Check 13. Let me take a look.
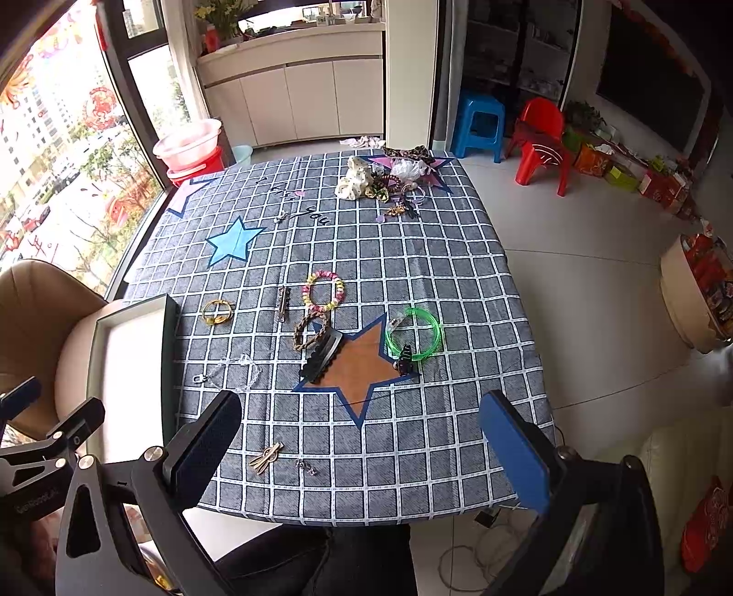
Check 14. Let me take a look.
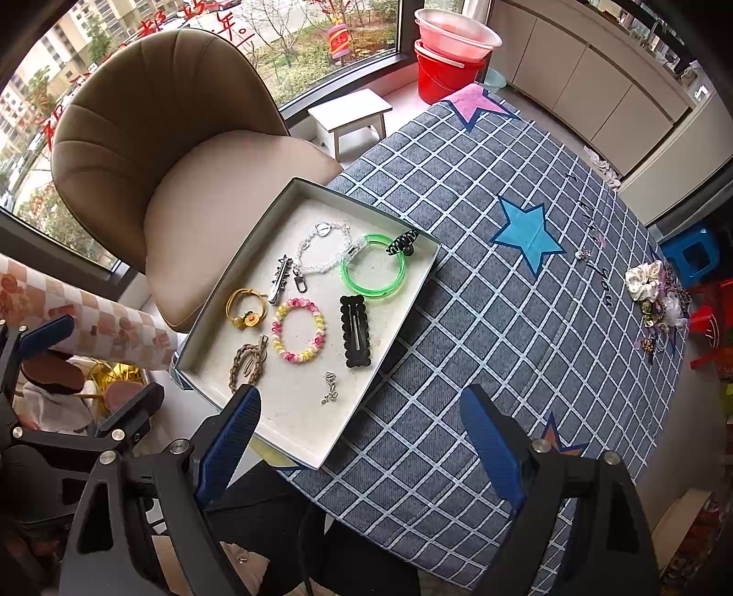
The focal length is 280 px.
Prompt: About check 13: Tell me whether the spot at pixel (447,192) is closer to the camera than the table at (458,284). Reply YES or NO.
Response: NO.

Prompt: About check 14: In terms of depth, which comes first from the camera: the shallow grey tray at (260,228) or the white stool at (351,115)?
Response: The shallow grey tray.

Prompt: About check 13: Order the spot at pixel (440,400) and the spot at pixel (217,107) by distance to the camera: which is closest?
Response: The spot at pixel (440,400).

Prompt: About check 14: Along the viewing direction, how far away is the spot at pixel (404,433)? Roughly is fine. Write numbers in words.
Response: Three hundred one millimetres.

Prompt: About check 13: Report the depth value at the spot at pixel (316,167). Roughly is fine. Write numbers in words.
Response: Six hundred fourteen millimetres.

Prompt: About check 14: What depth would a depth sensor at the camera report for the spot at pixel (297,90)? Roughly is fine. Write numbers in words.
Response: Nine hundred six millimetres.

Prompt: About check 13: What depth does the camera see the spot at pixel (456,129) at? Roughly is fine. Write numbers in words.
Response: One thousand four hundred thirty-one millimetres.

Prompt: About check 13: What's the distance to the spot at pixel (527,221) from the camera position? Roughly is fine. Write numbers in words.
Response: One thousand two hundred eighty millimetres.

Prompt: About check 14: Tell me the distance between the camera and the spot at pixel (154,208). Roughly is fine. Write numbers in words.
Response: Five hundred thirty-two millimetres.

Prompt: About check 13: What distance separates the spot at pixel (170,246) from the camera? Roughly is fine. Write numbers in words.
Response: Five hundred fourteen millimetres.

